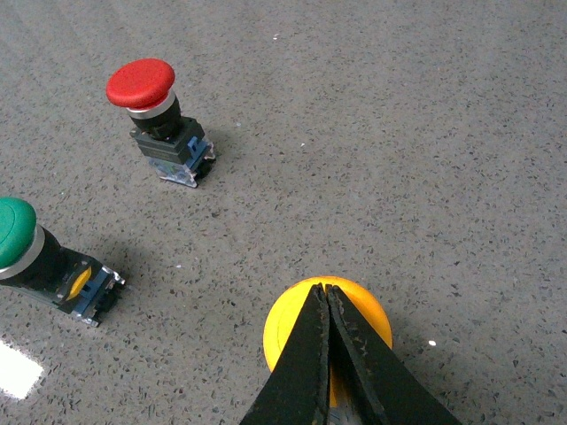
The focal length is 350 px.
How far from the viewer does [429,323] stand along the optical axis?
179 millimetres

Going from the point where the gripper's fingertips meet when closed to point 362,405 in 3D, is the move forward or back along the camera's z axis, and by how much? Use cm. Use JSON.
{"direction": "back", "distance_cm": 3.6}

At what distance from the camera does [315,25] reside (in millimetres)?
352

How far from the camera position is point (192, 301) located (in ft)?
0.65

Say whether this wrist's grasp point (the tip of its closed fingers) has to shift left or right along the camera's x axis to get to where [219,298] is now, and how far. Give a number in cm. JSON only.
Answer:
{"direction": "left", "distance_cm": 4.4}

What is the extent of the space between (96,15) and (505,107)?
0.45 m

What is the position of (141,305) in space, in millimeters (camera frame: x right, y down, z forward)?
(-81, 51, 200)

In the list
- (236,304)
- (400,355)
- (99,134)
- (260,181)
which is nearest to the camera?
(400,355)

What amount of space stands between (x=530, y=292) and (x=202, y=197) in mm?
199

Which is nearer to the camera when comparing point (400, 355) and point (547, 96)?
point (400, 355)

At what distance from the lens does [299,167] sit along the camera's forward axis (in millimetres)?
249

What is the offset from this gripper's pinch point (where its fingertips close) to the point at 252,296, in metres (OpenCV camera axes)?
(-0.026, 0.022, 0.098)

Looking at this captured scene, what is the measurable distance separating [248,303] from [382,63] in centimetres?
23.5

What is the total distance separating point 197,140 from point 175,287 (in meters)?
0.09

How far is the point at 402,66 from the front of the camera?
11.68 inches

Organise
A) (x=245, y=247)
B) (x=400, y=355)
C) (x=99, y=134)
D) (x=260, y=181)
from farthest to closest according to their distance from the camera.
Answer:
(x=99, y=134) > (x=260, y=181) > (x=245, y=247) > (x=400, y=355)

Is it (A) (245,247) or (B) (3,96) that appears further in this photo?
(B) (3,96)

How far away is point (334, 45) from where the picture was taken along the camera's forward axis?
32.8cm

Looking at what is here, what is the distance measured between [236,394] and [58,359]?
0.339ft

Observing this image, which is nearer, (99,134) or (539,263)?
(539,263)

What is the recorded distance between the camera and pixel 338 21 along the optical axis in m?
0.35

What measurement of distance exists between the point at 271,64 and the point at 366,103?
0.340ft

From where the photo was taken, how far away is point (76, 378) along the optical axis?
0.603 feet

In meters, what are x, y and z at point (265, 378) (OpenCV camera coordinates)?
(-0.009, 0.079, 0.172)

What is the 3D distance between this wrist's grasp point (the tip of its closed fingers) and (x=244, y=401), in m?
0.10

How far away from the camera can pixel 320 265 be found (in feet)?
0.67

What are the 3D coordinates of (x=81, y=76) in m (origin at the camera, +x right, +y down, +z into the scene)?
(-0.203, -0.140, 0.349)
